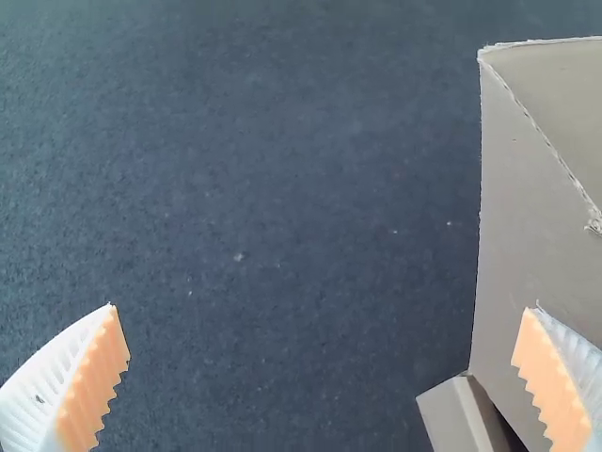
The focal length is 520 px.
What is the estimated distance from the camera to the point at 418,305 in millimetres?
293

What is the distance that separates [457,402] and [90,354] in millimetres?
143

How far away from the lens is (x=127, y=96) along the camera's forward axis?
1.158 ft

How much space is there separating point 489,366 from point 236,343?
15.2cm

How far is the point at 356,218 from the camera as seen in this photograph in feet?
1.03

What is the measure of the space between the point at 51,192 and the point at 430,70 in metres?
0.29

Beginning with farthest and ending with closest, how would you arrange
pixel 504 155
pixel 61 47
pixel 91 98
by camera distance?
1. pixel 61 47
2. pixel 91 98
3. pixel 504 155

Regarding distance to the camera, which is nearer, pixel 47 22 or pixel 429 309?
pixel 429 309

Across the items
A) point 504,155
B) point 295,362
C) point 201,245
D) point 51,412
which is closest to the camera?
point 51,412

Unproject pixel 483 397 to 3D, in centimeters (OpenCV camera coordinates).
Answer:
(6.3, 6.4, 18.7)

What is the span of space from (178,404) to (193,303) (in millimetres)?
60

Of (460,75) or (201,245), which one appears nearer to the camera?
(201,245)

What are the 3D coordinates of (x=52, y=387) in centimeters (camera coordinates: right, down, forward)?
(-5.7, 3.2, 9.0)

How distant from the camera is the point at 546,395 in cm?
10.3

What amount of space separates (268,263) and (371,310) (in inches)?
2.57

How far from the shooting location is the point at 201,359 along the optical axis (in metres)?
0.28

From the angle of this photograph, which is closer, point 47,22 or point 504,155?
point 504,155

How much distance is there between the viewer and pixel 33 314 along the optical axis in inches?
11.14

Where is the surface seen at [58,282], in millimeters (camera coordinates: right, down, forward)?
(-171, 31, 292)

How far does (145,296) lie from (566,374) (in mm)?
252

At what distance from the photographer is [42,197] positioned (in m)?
0.32

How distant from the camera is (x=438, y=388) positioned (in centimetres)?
21.3

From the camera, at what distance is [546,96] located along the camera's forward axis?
0.12 meters
